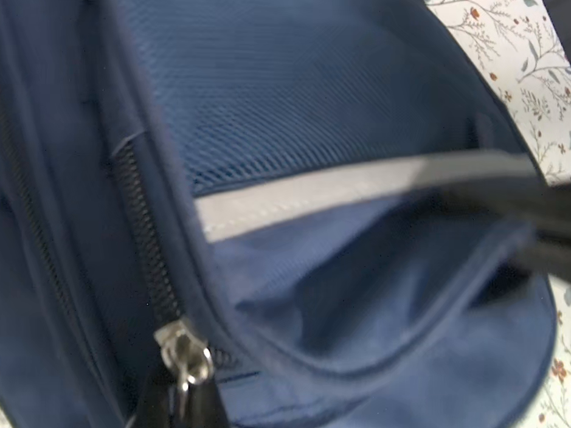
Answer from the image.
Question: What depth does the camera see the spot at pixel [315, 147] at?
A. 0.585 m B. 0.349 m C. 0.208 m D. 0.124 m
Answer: D

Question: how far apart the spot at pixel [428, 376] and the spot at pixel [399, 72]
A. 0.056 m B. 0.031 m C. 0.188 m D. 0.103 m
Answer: D

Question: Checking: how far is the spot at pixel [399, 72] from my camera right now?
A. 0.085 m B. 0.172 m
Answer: B

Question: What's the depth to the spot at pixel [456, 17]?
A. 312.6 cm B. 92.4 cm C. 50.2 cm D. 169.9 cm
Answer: C

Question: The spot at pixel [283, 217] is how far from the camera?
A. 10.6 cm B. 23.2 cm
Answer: A

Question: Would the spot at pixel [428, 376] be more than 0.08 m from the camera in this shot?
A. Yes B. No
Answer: A

